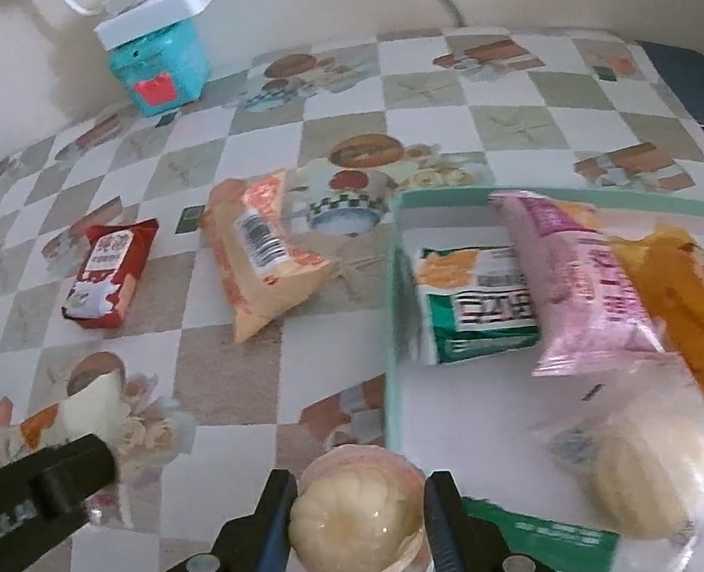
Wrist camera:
From the viewpoint of this photo, the surface at (484, 96) is 33.1 cm away.
From the camera's viewpoint, the farther of the surface at (670, 386) and the surface at (233, 398) is the surface at (233, 398).
The Euclidean distance from the surface at (233, 398) to the surface at (19, 300) measures 24.6 cm.
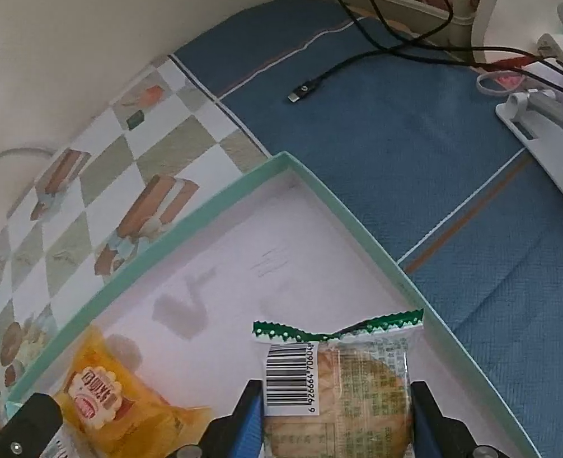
From the viewpoint of this photo, the surface at (117, 260) is 24.1 cm away.
From the camera's viewpoint, the farther of the surface at (218, 374) and the surface at (64, 292) is the surface at (64, 292).
The Euclidean distance from the surface at (253, 423) to the surface at (206, 105) measures 27.5 cm.
